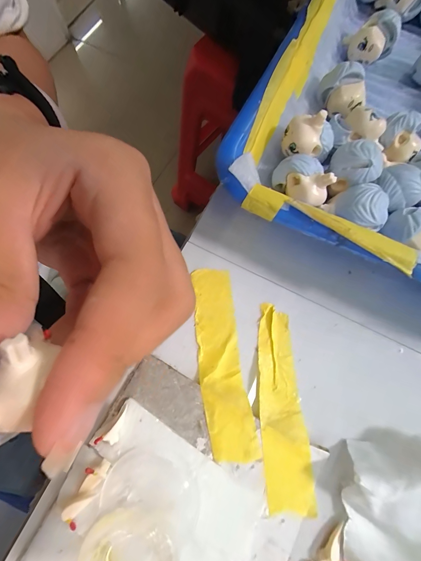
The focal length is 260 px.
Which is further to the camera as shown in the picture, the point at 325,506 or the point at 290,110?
the point at 290,110

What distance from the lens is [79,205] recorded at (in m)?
0.078

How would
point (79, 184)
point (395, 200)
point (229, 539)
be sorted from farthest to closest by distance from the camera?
1. point (395, 200)
2. point (229, 539)
3. point (79, 184)

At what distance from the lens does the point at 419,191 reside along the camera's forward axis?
12.7 cm

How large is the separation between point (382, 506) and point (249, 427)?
5.6 cm

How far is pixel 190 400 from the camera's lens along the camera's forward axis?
118 millimetres

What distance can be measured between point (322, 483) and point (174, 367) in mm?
78

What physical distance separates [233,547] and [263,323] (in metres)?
0.087

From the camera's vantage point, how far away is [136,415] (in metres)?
0.113

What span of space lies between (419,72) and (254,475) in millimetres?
241

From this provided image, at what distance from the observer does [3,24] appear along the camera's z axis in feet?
0.650

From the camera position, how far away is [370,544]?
10.6 centimetres

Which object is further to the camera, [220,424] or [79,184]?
[220,424]

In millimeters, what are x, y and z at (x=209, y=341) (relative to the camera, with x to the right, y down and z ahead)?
(-1, 29, 127)

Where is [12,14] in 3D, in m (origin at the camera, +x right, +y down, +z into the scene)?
(-0.157, -0.210, 0.201)

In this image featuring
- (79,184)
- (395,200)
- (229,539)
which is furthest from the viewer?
(395,200)

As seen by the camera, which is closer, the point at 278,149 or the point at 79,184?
the point at 79,184

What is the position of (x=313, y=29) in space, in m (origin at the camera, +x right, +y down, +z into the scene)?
(0.060, -0.146, 0.151)

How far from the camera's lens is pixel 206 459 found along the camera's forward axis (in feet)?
0.362

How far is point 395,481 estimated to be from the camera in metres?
0.100

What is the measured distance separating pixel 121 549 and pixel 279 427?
7.0cm

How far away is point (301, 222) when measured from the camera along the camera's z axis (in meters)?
0.114
